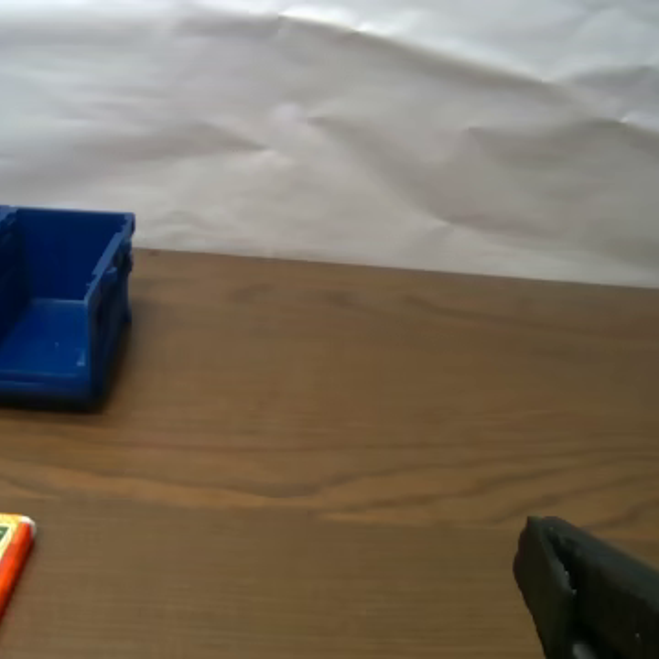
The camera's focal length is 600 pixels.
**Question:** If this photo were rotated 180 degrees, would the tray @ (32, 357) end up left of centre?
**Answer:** no

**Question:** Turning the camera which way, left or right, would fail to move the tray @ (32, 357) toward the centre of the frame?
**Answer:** right

